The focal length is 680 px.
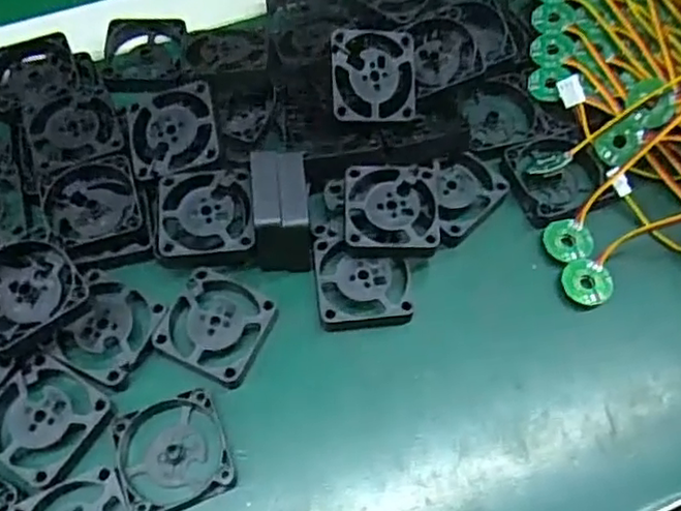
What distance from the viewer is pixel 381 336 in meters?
0.299

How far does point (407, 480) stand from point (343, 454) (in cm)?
2.8

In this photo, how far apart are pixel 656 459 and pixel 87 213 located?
0.846 ft

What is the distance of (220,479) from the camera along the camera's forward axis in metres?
0.255

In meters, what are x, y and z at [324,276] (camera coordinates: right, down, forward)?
(-0.007, 0.009, 0.291)

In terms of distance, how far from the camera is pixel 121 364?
272mm

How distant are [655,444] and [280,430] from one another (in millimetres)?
151

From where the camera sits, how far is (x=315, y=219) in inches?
11.95

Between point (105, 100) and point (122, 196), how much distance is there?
0.156 feet

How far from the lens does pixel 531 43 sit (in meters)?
0.348

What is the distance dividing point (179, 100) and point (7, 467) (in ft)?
0.546

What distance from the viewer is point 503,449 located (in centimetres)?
27.6

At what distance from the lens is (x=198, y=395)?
0.269 meters

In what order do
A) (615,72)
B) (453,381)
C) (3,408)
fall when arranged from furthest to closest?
(615,72) > (453,381) > (3,408)

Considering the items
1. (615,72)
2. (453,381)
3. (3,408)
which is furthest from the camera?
(615,72)

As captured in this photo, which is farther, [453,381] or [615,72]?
[615,72]

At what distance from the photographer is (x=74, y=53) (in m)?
0.340

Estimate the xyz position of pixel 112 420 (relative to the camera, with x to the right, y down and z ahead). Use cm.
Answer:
(-8.8, 6.4, 26.2)

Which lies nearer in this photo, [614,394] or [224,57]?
[614,394]

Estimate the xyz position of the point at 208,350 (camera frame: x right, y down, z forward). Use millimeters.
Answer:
(-54, 38, 276)

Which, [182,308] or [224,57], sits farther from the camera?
[224,57]

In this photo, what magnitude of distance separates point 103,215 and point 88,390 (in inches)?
3.08

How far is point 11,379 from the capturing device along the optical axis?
0.267 meters
